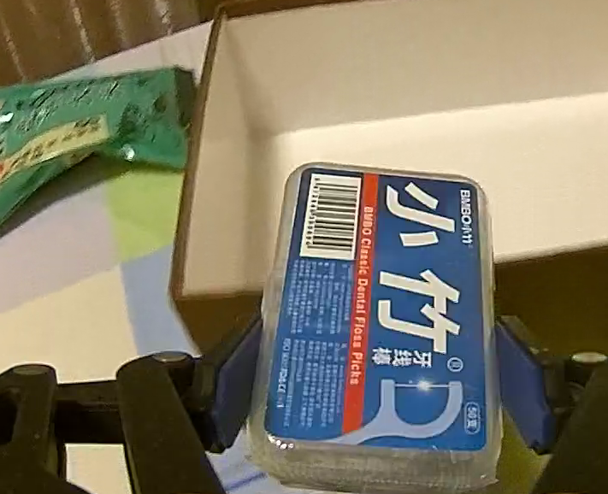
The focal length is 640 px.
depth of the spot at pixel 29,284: 0.420 m
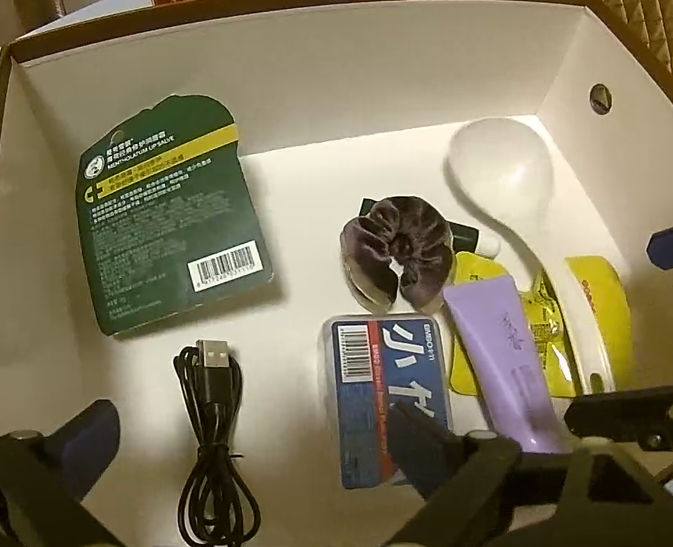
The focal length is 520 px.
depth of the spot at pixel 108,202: 0.238 m
